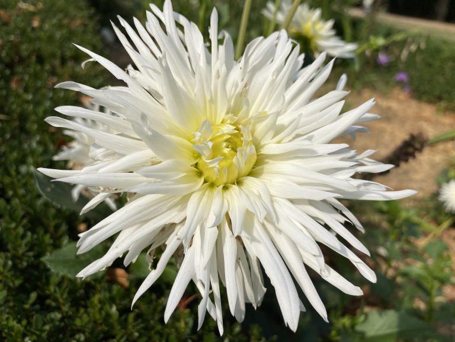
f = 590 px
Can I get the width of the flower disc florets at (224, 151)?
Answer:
To fit around the flower disc florets at (224, 151), the fingers should spread 2.9 cm.
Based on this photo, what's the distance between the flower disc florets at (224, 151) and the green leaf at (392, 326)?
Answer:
A string stretched from the flower disc florets at (224, 151) to the green leaf at (392, 326) would measure 22.2 cm.
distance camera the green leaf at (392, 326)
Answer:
From the viewpoint of this photo, the green leaf at (392, 326) is 44.0 cm away.
